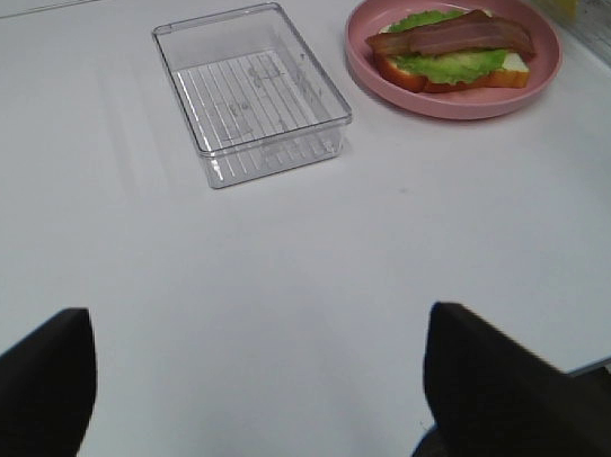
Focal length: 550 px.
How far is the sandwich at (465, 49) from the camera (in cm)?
52.9
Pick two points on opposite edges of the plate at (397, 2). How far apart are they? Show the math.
Physical size ~ 20.4 cm
Edge pixels: (346, 50), (560, 50)
Size in the image = 560 - 346 = 214 px
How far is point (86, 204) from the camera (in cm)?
46.4
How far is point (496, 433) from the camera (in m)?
0.09
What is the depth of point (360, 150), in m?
0.50
